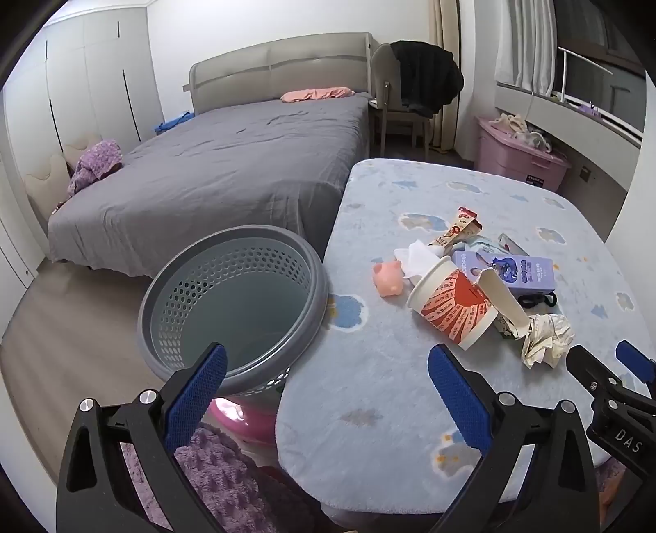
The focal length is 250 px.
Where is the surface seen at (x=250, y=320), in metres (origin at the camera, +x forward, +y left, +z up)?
(0.489, 0.158, -0.092)

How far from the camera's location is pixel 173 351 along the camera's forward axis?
0.305m

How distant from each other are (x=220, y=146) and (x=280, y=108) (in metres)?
0.901

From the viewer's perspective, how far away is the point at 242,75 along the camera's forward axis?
174.8 cm

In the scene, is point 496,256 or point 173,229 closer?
point 496,256

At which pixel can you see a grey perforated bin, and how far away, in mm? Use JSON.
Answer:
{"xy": [234, 304], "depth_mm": 458}

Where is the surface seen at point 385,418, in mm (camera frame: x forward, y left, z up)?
(196, -51, -130)

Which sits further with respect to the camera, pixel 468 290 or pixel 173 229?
pixel 173 229

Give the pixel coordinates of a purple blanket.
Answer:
(222, 480)

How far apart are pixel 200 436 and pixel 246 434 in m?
0.231

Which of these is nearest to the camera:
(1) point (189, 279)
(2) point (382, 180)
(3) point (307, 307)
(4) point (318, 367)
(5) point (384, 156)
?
(4) point (318, 367)

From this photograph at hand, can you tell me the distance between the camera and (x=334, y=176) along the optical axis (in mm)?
509

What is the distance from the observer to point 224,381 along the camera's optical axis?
208 millimetres

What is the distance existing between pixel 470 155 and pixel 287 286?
183.3 centimetres

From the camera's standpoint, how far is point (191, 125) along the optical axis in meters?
1.511

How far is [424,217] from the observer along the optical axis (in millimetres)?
408

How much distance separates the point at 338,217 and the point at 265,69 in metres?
2.295

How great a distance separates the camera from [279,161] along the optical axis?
537mm

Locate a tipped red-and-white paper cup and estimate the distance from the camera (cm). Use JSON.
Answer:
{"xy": [451, 308], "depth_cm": 21.6}

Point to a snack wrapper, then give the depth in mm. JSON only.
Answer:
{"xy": [459, 228], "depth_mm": 308}

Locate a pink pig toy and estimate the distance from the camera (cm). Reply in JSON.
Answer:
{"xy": [388, 277], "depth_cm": 28.5}

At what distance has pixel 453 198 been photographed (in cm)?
45.6

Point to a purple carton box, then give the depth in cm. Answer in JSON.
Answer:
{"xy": [509, 273], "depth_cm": 25.3}
